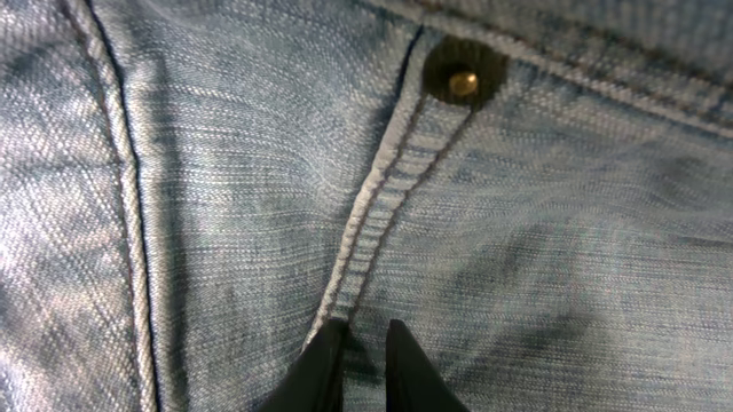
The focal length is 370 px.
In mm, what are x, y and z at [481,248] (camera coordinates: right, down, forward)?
(40, 15, 130)

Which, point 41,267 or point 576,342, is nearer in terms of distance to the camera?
point 41,267

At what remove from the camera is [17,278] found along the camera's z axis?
0.105 metres

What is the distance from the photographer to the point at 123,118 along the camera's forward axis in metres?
0.110

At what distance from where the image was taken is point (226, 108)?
118 millimetres

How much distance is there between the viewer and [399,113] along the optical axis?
0.119 m

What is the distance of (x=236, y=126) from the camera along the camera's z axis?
118 mm

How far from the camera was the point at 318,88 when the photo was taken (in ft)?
0.389

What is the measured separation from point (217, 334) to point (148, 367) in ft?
0.072

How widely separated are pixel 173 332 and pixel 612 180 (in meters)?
0.158

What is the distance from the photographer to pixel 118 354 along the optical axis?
0.111m

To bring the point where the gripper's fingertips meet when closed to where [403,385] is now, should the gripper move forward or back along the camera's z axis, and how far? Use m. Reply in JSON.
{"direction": "back", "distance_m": 0.032}

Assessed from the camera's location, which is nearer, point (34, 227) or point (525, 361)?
point (34, 227)

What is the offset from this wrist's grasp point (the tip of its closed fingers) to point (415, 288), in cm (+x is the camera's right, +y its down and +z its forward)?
(1.7, -0.6, 2.9)

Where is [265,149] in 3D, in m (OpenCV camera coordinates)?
(-0.033, -0.019, 0.119)

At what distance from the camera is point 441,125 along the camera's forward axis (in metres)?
0.121

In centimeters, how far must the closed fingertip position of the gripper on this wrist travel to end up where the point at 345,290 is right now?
2.8

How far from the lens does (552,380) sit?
13.2 centimetres

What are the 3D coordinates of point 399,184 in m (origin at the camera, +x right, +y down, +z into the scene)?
(0.010, -0.007, 0.121)

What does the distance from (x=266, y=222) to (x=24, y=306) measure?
0.072 m

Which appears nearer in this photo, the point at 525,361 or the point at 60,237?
the point at 60,237

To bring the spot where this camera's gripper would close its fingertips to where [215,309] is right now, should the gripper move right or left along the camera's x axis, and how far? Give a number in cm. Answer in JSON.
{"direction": "left", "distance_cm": 4.7}

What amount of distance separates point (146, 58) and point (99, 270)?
0.066 meters

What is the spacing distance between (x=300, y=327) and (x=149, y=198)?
6.1 cm

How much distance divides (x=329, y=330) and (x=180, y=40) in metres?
0.099
